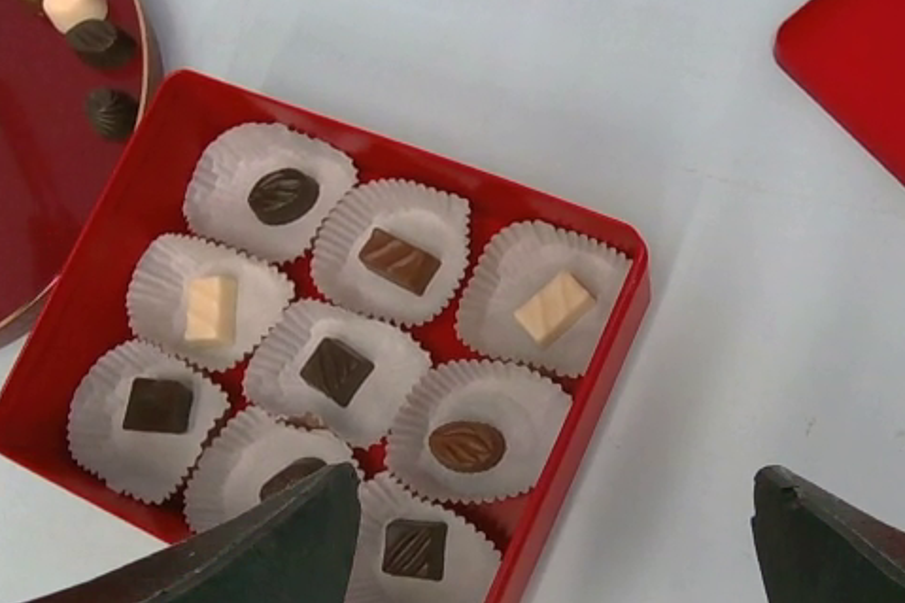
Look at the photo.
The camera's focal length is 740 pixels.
Would pulling the white crinkled paper cup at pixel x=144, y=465 to the right bring it closer to the centre of the photo?
Answer: yes
Would you be wrong to say the red lid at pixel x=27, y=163 is in neither the centre nor the left of the picture?
Answer: yes
If a conveyor moved the red lid sideways until it reached the gripper, would it carry the red lid right or left in the camera image?
Answer: right
Which side of the white crinkled paper cup do I put my fingers on to slide it farther from the gripper, left or right, in the camera view?
Answer: right
Turn the image a quarter turn counterclockwise. Which of the red lid or the white crinkled paper cup would then be further left?
Answer: the red lid
